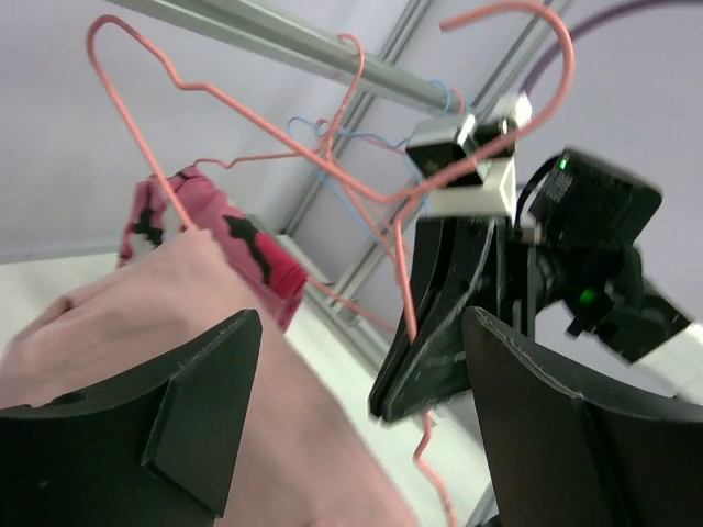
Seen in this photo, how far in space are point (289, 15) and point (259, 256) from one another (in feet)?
0.779

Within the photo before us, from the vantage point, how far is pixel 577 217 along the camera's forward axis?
28.5 cm

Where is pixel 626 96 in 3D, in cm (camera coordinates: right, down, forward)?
(43.4, -27.1, 68.4)

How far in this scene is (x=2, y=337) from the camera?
1.740ft

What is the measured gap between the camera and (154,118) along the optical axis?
0.638 meters

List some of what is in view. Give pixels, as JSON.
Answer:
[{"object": "pink trousers", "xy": [166, 318]}]

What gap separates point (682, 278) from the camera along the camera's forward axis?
26.29 inches

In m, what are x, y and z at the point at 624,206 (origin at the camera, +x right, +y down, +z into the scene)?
(0.174, -0.037, 0.277)

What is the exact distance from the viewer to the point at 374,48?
0.826 m

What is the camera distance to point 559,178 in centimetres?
28.9

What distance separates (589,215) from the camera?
28.2cm

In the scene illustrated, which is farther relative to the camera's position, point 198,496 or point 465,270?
point 465,270

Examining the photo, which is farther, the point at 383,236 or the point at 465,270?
the point at 383,236

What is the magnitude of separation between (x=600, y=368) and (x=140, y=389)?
0.820 meters

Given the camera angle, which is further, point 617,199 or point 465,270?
point 617,199

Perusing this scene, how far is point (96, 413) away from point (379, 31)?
0.875m

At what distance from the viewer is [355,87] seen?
41.3cm

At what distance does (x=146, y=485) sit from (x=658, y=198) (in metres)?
0.331
